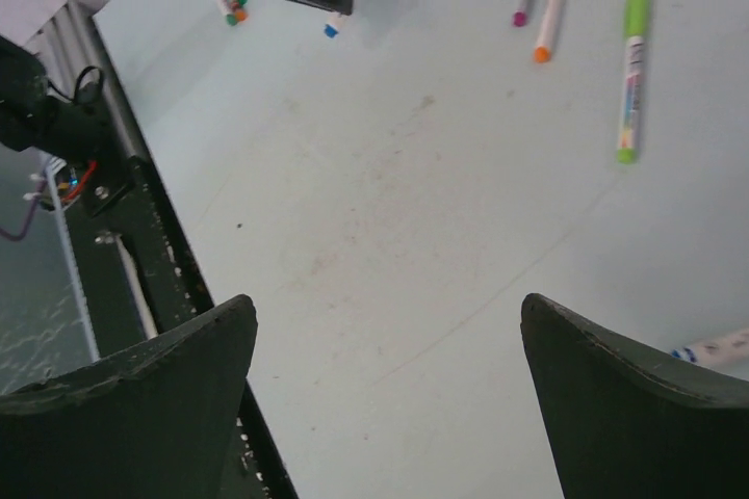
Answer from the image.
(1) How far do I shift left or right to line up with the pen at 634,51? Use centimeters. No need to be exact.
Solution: right: 18
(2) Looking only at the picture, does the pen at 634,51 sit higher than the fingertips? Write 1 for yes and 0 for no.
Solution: 1
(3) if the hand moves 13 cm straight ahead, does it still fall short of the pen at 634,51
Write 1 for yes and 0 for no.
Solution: 1
